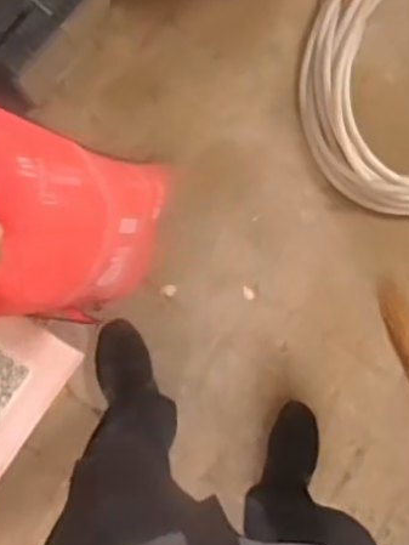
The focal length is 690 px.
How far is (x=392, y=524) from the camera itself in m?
1.43

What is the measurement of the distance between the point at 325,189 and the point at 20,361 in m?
0.68

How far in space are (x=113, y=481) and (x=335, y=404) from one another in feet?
2.74

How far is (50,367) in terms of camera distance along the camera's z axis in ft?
3.63

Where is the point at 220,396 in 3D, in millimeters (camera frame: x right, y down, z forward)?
(33, 236, 1415)

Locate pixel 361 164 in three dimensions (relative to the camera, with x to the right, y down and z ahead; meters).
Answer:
(0.317, -0.220, 1.362)

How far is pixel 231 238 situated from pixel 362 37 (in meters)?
0.50

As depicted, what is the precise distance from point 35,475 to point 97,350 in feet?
0.82

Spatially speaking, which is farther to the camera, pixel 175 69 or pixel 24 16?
pixel 175 69

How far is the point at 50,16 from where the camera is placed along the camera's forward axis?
1141 millimetres

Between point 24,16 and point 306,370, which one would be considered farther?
point 306,370

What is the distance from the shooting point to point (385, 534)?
142.7 cm

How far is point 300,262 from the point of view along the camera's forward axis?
1.40 metres

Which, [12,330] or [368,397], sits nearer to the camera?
[12,330]

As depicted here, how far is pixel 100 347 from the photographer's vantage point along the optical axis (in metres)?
1.36

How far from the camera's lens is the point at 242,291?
1406 millimetres

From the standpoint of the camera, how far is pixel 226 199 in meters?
1.42

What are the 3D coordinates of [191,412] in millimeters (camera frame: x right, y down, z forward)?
(-24, 265, 1412)

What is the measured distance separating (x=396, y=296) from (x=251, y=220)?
1.134ft

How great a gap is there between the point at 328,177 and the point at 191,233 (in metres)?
0.30

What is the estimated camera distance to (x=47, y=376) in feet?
3.64
